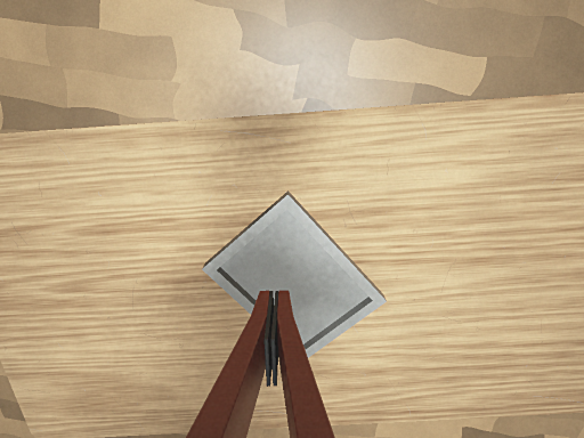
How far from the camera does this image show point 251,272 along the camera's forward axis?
0.273 meters

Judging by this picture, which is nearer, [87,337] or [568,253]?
[568,253]

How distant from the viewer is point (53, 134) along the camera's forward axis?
241mm

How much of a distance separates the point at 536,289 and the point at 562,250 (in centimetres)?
3.7

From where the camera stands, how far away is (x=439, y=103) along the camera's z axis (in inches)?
9.26

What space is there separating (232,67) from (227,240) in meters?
0.123

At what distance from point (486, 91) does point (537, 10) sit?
0.054 metres

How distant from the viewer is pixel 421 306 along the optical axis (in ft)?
0.941

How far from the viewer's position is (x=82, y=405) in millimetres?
321

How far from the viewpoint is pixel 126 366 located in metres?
0.307

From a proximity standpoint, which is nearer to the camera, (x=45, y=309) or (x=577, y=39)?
(x=577, y=39)

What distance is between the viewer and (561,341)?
0.298m

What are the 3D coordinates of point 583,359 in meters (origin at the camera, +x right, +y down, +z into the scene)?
(0.257, 0.124, 0.305)

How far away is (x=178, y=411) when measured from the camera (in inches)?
12.73

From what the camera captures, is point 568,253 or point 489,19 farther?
point 568,253

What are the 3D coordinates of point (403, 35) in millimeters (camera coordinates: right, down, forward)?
(72, -118, 223)

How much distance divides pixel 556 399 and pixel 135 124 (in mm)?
430
